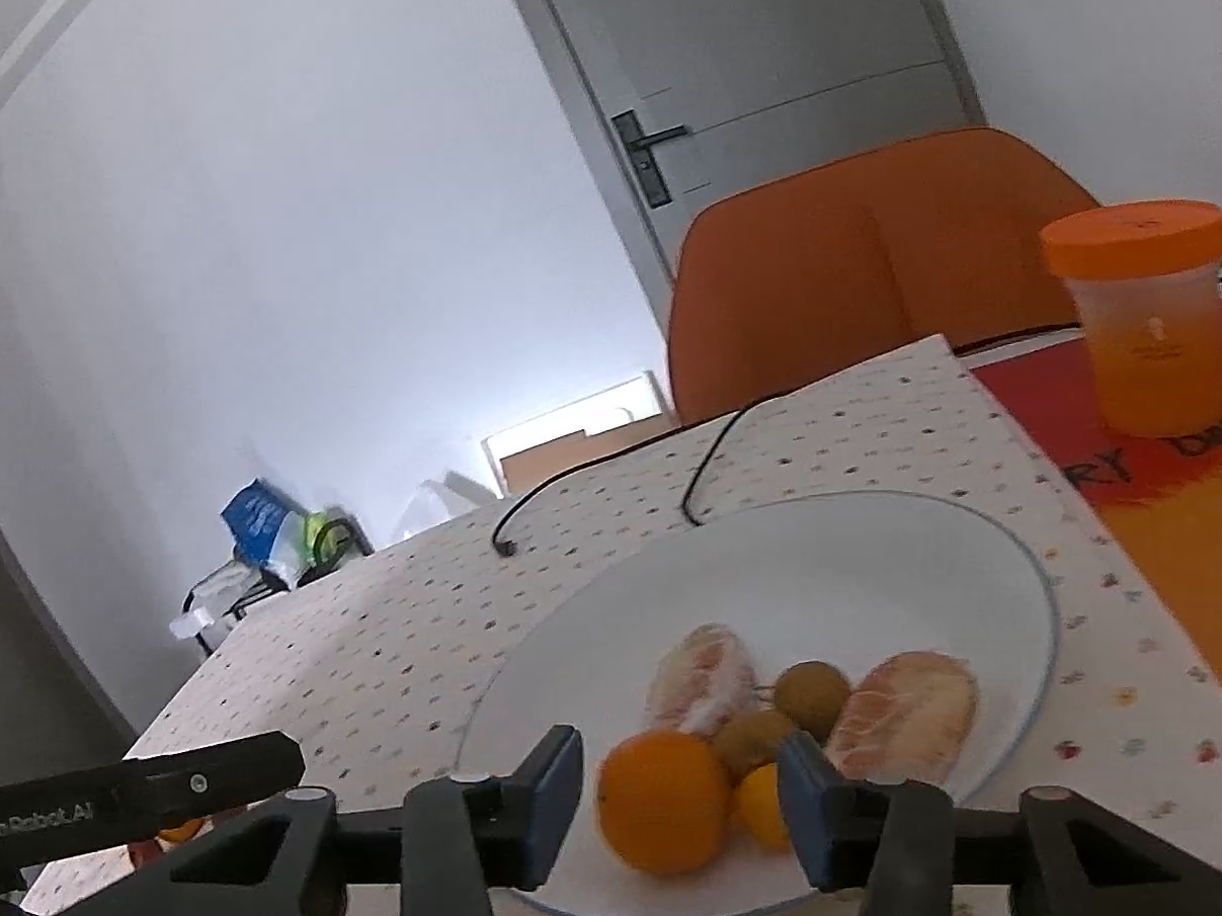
Depth estimate for the small orange at x=663, y=783, please. Say it as you would aloud.

Two hundred five millimetres.

How wide should I open the fingers to get around the small orange at x=663, y=783? Say it as you would aloud.

Thirty-eight millimetres.

How far off is the white plate from whoever took this picture? Say it as you would aloud.

Two hundred eighty-nine millimetres.

